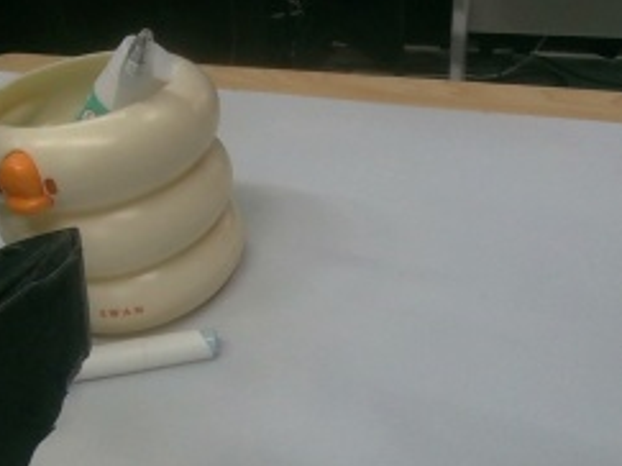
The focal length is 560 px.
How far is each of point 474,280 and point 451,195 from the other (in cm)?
7.0

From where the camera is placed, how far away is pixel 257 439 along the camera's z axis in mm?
199

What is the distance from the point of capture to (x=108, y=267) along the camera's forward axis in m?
0.22

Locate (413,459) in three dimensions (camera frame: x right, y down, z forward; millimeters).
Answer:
(34, 76, 188)

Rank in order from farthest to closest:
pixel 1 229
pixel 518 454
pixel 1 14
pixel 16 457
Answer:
pixel 1 14, pixel 1 229, pixel 518 454, pixel 16 457

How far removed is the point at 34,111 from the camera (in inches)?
9.63

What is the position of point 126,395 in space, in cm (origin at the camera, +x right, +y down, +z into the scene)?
(-7.3, 6.4, 21.9)

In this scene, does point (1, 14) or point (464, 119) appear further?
point (1, 14)

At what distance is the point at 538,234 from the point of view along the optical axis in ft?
0.90

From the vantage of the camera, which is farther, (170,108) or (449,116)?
(449,116)

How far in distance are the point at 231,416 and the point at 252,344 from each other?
35mm

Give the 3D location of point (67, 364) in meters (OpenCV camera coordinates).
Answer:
(-0.035, 0.019, 0.079)

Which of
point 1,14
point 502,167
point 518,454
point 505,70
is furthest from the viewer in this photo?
point 505,70

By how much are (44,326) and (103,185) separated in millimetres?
133

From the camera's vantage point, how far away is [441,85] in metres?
0.48

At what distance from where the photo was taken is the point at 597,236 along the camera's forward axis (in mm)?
270

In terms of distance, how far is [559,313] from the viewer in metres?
0.23

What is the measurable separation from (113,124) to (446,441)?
0.16 meters

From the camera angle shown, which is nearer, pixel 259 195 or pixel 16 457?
pixel 16 457

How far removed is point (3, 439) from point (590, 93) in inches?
18.69

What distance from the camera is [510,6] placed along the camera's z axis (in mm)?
1550

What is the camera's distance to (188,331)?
9.06 inches
